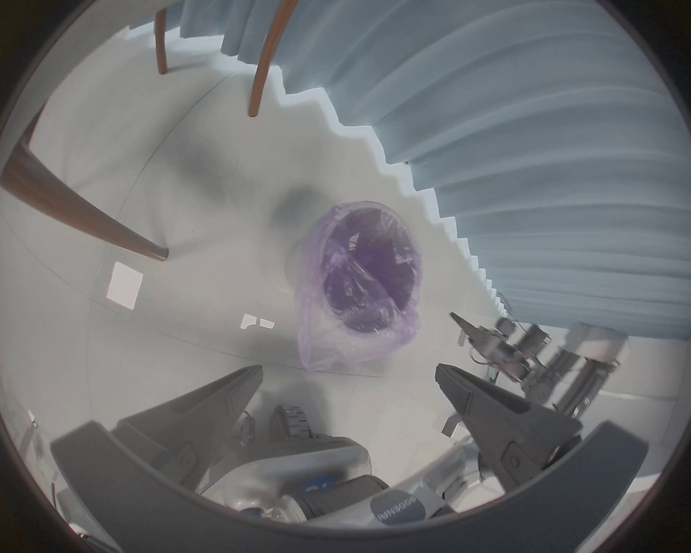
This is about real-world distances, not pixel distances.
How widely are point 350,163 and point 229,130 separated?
1.184 ft

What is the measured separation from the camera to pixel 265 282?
421 mm

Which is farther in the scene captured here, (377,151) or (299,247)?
(377,151)

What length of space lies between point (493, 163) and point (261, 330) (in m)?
0.755

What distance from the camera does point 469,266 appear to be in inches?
39.30

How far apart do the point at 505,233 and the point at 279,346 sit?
96.3cm

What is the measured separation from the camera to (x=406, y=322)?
330mm

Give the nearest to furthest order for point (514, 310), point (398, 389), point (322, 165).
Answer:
point (322, 165) → point (398, 389) → point (514, 310)

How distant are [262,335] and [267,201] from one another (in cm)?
32.2

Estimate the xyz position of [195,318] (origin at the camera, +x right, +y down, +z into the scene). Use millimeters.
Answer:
(-323, 89, 331)

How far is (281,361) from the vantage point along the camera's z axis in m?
0.444

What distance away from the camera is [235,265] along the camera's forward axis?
38.0cm

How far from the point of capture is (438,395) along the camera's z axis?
935 millimetres

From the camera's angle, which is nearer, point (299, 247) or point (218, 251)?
point (218, 251)

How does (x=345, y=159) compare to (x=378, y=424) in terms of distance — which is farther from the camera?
(x=378, y=424)

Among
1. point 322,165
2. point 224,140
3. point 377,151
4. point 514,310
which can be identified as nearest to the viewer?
point 224,140

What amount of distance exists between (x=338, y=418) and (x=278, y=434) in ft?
0.852

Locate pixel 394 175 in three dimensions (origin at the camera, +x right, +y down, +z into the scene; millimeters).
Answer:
(186, -380, 637)

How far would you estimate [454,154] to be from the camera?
0.451 m

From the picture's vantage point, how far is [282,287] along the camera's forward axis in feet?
1.459

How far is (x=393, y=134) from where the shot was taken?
0.484 meters

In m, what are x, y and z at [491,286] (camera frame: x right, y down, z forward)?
(1.151, 0.073, 1.242)

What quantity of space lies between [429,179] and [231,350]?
2.535 ft
